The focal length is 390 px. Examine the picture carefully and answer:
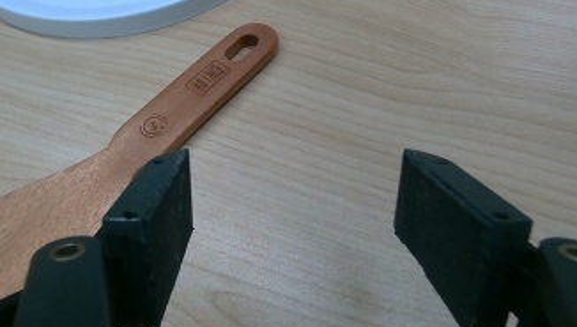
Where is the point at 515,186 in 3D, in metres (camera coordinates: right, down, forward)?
(0.090, 0.009, 0.159)

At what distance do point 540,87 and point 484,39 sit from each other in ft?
0.115

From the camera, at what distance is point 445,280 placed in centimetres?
8.3

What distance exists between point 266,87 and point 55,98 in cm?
10.1

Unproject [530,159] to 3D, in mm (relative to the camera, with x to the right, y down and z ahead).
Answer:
(99, -2, 165)

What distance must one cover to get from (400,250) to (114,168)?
115 millimetres

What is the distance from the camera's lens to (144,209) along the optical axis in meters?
0.069

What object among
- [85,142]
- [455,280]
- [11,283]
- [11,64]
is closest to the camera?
[455,280]

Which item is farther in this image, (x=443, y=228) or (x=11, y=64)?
(x=11, y=64)

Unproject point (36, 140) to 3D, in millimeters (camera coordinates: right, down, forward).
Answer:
(-114, -10, 165)

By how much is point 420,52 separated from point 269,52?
0.243 ft

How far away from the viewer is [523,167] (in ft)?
0.535

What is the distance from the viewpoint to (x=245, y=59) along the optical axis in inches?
6.99

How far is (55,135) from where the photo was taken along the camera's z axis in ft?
0.545

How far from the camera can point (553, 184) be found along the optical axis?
0.160 meters

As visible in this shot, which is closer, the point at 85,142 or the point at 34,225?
the point at 34,225

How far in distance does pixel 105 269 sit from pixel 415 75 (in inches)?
6.46

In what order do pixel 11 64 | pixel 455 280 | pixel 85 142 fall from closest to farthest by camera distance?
1. pixel 455 280
2. pixel 85 142
3. pixel 11 64

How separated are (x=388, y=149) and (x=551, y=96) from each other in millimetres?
81

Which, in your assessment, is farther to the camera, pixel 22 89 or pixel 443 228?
pixel 22 89

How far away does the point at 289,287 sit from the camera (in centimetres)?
13.9

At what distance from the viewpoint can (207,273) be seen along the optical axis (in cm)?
14.0

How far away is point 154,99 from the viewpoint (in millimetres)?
165
